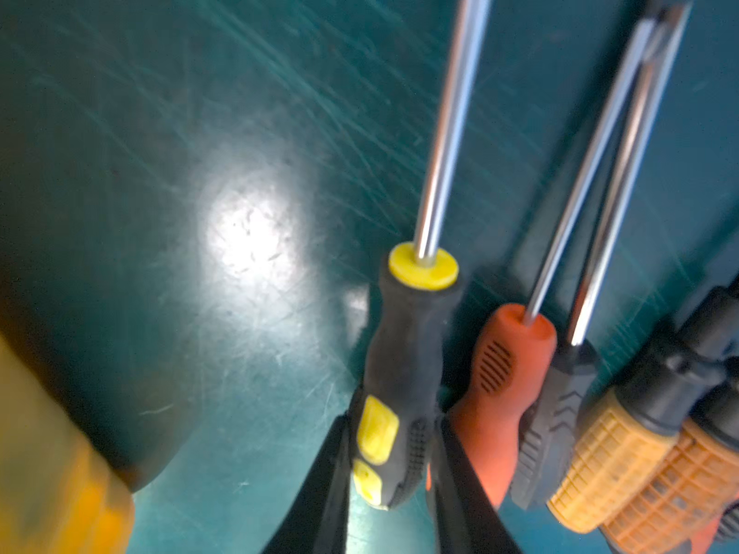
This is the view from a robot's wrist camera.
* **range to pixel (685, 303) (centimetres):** 8.8
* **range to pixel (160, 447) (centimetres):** 11.7
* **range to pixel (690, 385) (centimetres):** 8.1
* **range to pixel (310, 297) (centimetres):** 8.1
